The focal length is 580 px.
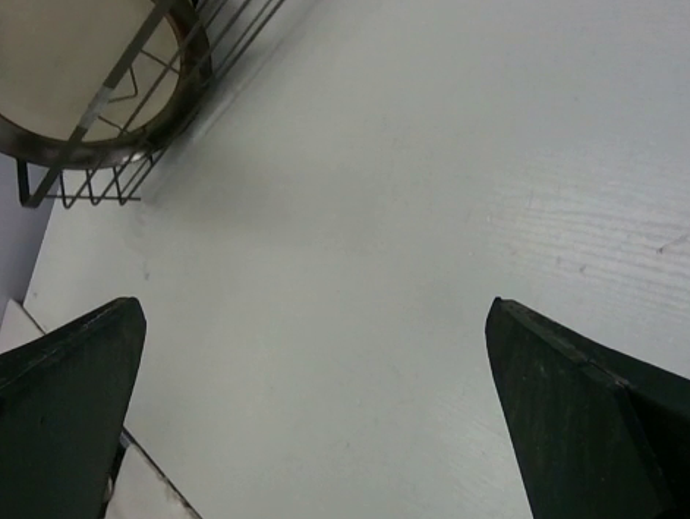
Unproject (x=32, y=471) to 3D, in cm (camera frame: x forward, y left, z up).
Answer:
(9.2, 5.0, -3.4)

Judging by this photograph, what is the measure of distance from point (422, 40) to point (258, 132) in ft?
0.53

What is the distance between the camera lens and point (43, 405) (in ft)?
0.31

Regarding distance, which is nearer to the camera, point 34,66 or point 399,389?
point 399,389

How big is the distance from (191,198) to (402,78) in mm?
240

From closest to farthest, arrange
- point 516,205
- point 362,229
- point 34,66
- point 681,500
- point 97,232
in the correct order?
point 681,500 → point 516,205 → point 362,229 → point 34,66 → point 97,232

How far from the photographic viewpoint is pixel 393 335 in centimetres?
35.5

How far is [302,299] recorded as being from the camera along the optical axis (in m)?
0.41

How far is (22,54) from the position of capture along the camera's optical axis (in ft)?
1.43

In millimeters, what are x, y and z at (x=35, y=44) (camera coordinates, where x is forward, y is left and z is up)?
(435, 246, 171)

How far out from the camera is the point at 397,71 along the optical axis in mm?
386

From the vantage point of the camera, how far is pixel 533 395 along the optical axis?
11.9 centimetres

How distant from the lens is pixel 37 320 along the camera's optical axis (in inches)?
27.97

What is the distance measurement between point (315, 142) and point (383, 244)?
0.11 meters

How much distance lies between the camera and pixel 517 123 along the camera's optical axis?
1.054ft

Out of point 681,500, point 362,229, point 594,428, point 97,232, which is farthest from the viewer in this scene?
point 97,232

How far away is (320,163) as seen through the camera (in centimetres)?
42.0

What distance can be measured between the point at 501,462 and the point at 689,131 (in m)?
0.18

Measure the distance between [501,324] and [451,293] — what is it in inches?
7.69

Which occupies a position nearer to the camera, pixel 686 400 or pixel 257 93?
pixel 686 400

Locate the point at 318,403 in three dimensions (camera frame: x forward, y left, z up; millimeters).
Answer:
(385, 18, -95)

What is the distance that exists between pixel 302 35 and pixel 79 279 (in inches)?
15.38

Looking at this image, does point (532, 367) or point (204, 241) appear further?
point (204, 241)
